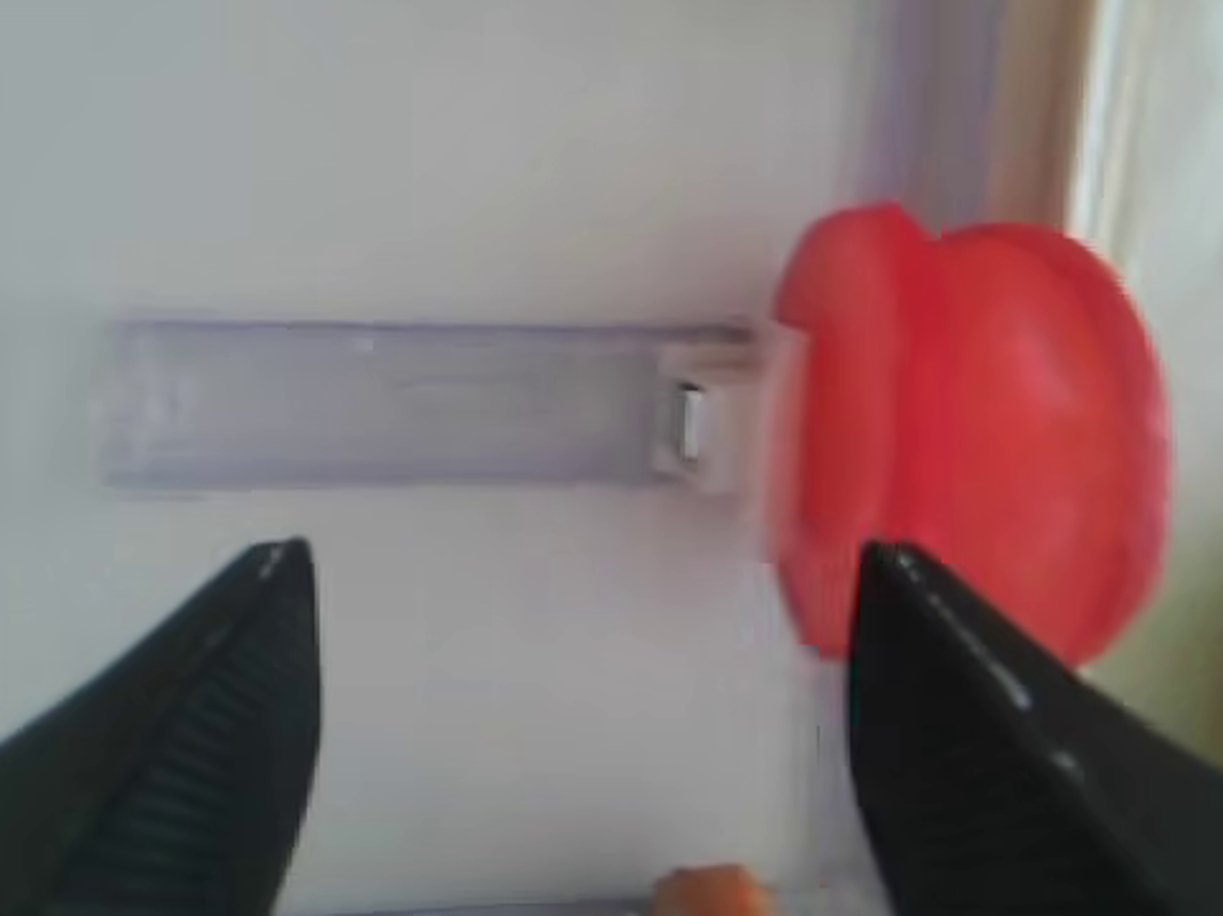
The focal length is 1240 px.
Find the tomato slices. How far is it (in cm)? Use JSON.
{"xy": [970, 440], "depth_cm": 20.5}
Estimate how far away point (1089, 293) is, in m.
0.198
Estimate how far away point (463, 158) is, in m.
0.252
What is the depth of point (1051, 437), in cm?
19.8
